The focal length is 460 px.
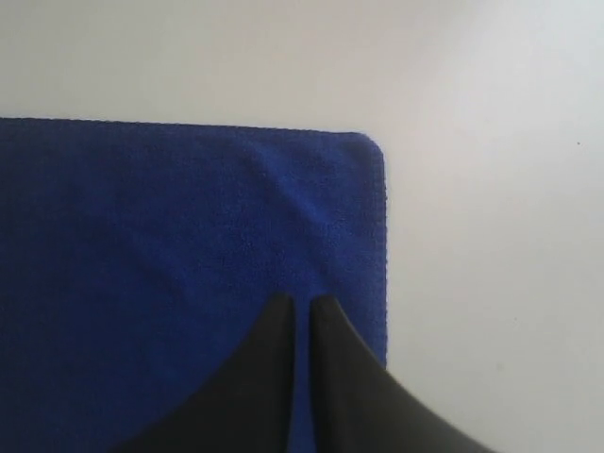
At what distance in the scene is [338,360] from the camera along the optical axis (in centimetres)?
8.5

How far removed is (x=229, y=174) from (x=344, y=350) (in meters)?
0.144

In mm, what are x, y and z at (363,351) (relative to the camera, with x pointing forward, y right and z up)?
(89, 12, -27)

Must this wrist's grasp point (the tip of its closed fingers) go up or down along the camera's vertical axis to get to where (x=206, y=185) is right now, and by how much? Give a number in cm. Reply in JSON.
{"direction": "up", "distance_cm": 4.3}

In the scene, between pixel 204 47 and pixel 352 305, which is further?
pixel 204 47

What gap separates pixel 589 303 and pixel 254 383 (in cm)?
19.2

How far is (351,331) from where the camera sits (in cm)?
9.6

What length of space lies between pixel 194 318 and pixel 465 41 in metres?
0.199

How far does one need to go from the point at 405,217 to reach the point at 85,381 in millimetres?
153

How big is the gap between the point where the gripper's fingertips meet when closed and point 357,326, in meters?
0.086

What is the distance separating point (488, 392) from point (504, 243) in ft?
0.216

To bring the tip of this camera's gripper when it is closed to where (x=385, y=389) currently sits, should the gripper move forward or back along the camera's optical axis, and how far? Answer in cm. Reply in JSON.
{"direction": "back", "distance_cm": 4.4}

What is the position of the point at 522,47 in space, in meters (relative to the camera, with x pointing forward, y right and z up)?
(0.253, 0.119, 0.087)

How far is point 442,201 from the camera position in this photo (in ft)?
0.730

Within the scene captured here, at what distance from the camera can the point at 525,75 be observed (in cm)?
24.8

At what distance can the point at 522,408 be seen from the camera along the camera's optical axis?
0.195 m

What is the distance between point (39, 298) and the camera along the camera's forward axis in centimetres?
19.7

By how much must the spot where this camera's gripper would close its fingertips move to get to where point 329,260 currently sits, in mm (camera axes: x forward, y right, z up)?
(89, 13, 9)

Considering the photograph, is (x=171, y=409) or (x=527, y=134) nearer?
(x=171, y=409)

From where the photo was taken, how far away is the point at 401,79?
9.57 inches

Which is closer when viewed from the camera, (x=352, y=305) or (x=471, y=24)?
(x=352, y=305)

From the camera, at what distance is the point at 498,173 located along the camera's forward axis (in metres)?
0.229

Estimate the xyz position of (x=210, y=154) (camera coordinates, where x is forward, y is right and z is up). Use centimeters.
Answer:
(22.2, -4.3, 2.6)

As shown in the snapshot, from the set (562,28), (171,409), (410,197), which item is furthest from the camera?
(562,28)

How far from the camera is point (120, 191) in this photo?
21.4 centimetres

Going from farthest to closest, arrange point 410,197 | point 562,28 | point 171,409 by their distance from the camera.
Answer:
point 562,28 > point 410,197 > point 171,409

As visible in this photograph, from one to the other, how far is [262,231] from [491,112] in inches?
5.20
